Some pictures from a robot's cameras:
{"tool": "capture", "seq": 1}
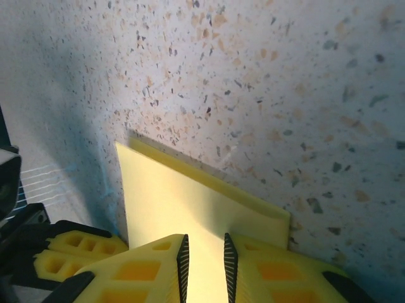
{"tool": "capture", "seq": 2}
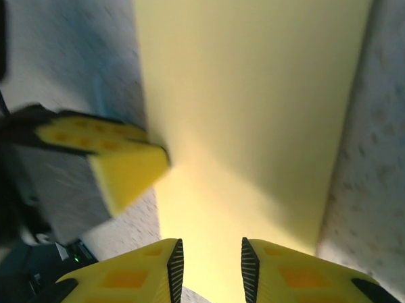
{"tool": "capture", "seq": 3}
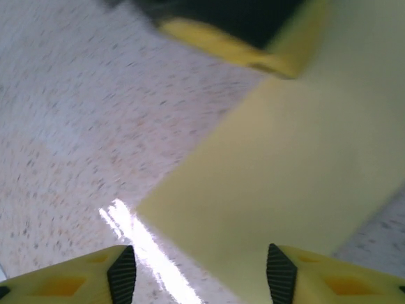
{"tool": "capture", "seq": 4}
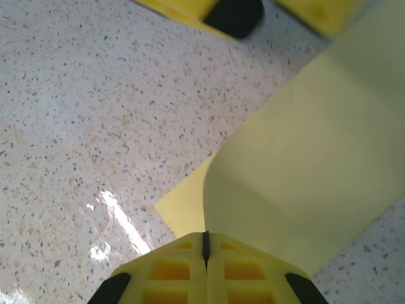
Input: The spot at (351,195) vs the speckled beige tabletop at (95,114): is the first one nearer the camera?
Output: yes
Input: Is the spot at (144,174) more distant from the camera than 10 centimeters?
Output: yes
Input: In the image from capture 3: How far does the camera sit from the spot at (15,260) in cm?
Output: roughly 21.4 centimeters
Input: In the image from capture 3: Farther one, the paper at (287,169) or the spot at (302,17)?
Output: the paper at (287,169)
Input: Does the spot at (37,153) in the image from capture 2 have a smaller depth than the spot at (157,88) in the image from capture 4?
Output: yes
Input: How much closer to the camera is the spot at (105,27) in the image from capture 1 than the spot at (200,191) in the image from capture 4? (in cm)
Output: 4.4 centimeters
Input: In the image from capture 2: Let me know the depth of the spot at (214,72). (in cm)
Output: roughly 10.3 centimeters
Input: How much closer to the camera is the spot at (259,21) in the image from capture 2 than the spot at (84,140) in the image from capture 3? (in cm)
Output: 14.1 centimeters
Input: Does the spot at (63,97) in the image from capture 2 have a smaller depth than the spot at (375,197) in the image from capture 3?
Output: no
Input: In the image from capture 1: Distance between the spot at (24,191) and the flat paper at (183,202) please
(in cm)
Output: roughly 60.1 centimeters
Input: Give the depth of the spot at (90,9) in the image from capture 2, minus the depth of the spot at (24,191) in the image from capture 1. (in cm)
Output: -39.8 centimeters
